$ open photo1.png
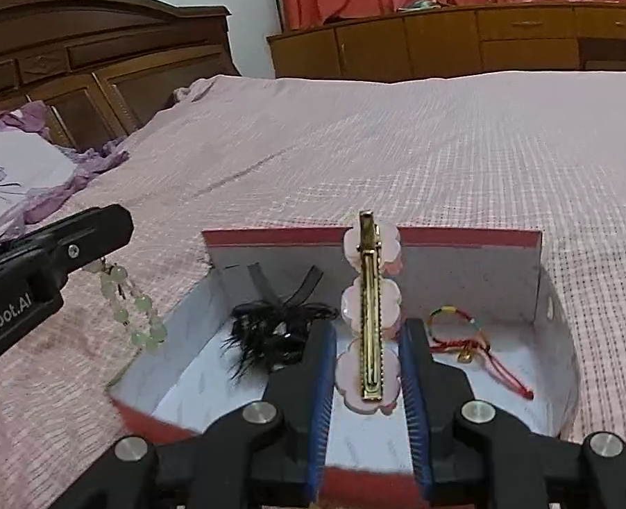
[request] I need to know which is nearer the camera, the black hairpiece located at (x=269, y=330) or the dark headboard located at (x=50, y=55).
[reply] black hairpiece
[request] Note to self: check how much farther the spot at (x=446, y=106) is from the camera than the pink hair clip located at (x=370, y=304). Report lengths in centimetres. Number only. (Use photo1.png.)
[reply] 71.3
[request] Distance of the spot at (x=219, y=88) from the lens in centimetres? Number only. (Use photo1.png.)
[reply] 126.0
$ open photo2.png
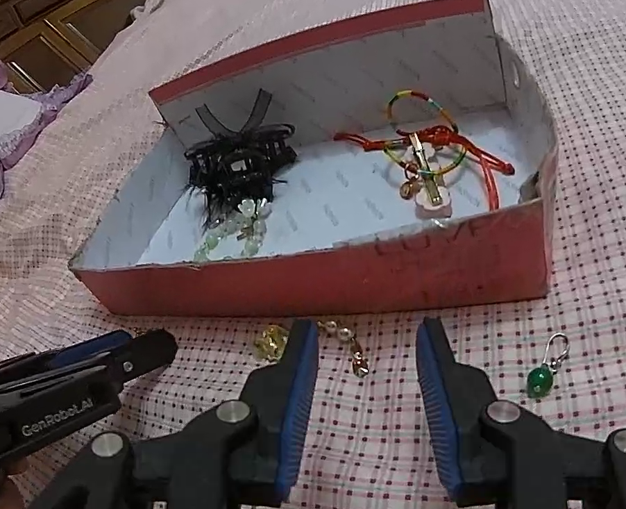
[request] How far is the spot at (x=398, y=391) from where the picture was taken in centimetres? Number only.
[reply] 15.0
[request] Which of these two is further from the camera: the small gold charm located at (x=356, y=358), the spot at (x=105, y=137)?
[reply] spot at (x=105, y=137)
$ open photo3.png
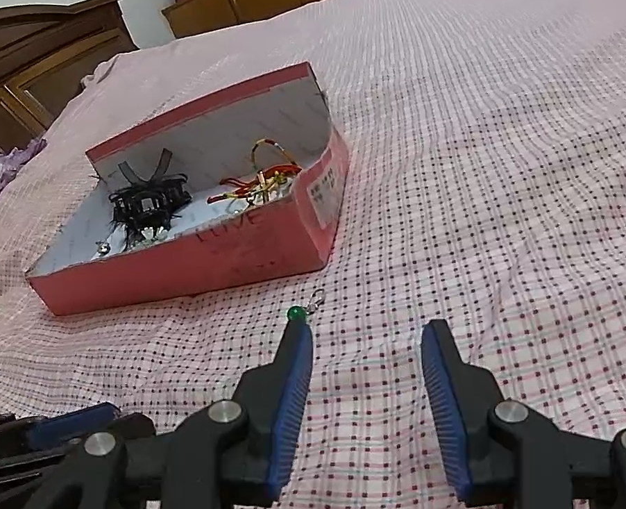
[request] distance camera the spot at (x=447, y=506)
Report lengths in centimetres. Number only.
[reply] 11.1
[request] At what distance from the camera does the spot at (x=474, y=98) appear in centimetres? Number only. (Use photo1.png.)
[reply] 83.6
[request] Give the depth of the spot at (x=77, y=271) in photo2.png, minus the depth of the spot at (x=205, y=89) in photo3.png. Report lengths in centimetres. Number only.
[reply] -49.8
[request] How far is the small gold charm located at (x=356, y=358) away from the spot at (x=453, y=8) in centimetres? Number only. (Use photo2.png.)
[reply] 19.5
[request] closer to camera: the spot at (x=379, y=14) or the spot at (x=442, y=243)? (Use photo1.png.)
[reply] spot at (x=442, y=243)
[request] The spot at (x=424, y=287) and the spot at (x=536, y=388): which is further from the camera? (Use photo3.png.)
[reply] spot at (x=424, y=287)
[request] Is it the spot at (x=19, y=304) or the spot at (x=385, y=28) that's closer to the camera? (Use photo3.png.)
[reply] spot at (x=19, y=304)
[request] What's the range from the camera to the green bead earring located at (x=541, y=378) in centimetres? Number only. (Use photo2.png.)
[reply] 12.4
